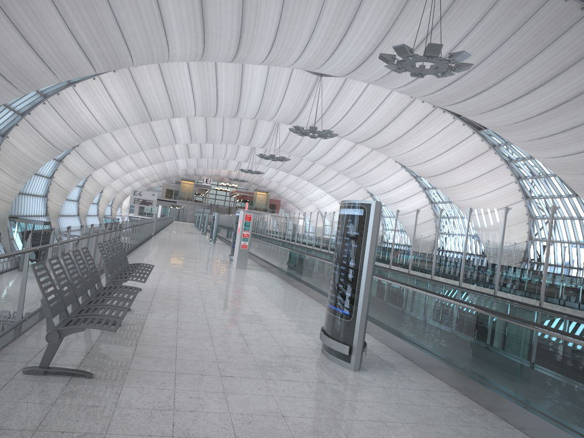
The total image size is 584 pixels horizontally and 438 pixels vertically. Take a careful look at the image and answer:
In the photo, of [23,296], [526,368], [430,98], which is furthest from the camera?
[430,98]

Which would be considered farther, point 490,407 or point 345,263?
point 345,263

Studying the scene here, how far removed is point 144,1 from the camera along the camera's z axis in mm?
23889

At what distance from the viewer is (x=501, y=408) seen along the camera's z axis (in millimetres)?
4598

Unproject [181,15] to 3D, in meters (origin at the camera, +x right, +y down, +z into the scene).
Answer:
(-5.53, -10.13, 25.20)

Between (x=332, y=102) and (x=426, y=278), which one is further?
(x=332, y=102)

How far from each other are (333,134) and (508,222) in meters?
33.3

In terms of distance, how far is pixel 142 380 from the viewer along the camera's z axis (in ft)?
14.1

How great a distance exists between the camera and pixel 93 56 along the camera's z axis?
2673cm

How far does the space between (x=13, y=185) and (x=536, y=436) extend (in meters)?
46.8

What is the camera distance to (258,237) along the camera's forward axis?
29.0m

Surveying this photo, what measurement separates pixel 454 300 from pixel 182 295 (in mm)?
5187

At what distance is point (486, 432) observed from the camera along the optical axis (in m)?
4.17

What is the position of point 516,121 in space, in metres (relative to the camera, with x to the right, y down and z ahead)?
(14.72, -6.38, 33.17)

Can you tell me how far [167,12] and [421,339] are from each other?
75.8ft

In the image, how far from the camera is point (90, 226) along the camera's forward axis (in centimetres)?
904

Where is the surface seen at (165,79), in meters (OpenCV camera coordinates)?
(-10.15, -11.20, 40.62)

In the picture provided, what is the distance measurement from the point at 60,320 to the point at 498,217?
20.3 feet

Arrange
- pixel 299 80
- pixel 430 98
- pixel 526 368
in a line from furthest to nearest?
pixel 299 80 > pixel 430 98 > pixel 526 368

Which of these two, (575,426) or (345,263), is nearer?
(575,426)

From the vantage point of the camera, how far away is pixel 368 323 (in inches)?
312

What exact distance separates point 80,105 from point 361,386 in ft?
135

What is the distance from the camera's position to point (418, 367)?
6100 mm
